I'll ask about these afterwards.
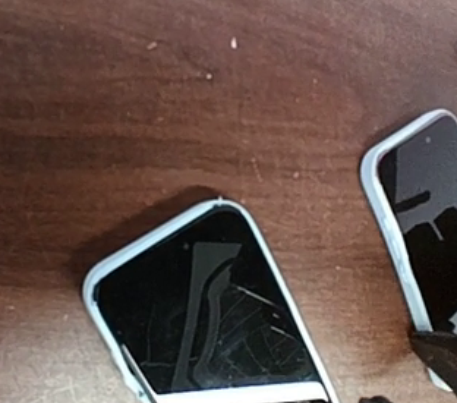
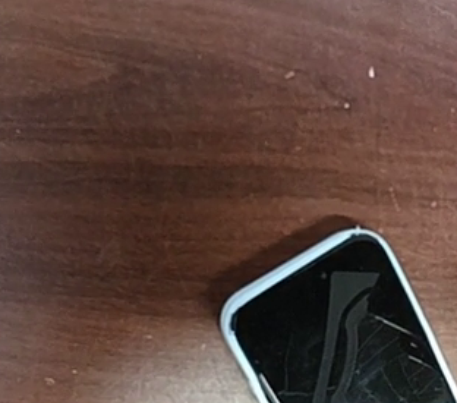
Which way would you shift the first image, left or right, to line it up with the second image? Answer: right
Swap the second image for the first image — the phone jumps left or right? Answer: left
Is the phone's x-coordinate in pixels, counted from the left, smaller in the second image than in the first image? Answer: no
